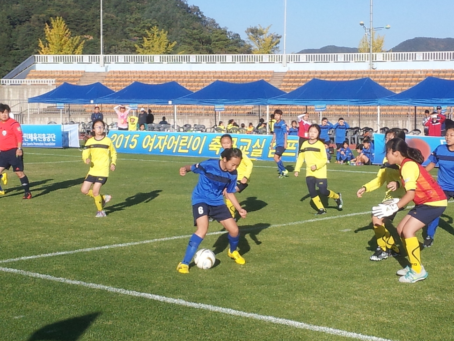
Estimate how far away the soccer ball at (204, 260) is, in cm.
783.2
